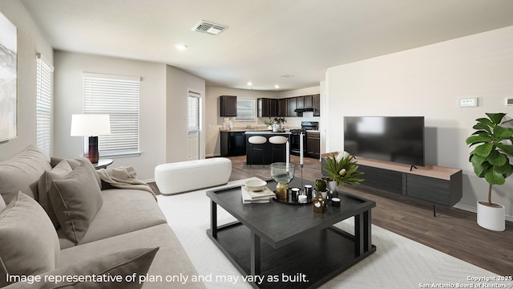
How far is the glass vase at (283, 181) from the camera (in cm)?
223.2
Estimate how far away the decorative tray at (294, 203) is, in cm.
214.6
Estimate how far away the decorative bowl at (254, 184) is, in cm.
228.0
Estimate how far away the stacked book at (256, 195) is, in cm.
216.6
